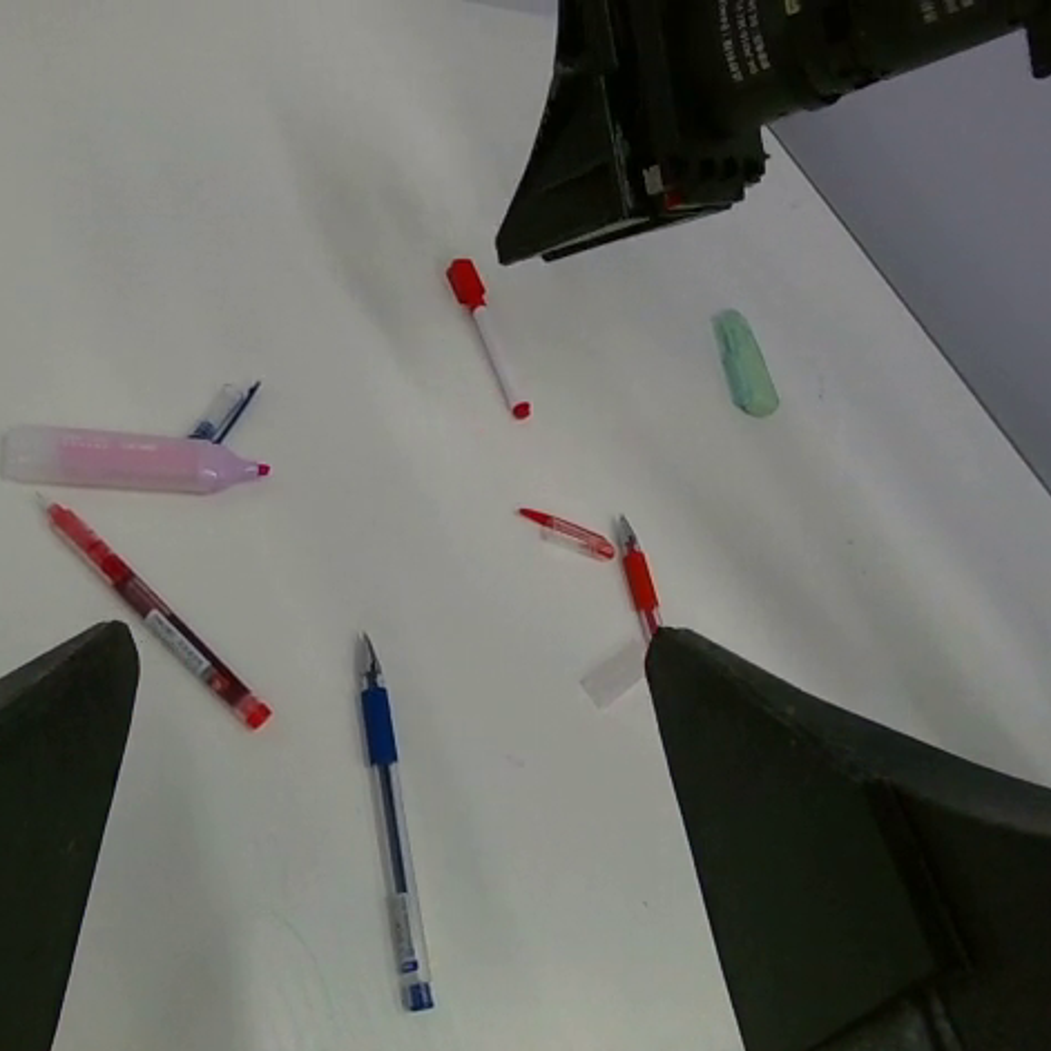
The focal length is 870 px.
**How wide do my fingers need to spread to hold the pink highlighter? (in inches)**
0.9

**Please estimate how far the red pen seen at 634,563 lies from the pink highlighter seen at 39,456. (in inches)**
10.7

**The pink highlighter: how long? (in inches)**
4.1

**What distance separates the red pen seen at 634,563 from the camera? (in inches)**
16.8

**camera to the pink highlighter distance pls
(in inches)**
13.3

